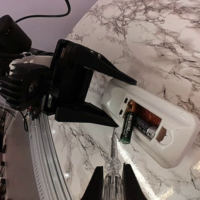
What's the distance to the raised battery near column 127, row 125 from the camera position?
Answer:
In this image, the depth of the raised battery near column 127, row 125 is roughly 12.5 cm.
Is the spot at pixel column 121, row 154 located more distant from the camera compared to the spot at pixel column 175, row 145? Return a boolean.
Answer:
True
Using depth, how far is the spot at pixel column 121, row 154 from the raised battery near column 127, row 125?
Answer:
The vector from the spot at pixel column 121, row 154 to the raised battery near column 127, row 125 has a length of 8.9 cm.
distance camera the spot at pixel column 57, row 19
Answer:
The distance from the camera to the spot at pixel column 57, row 19 comes out to 56.0 cm.
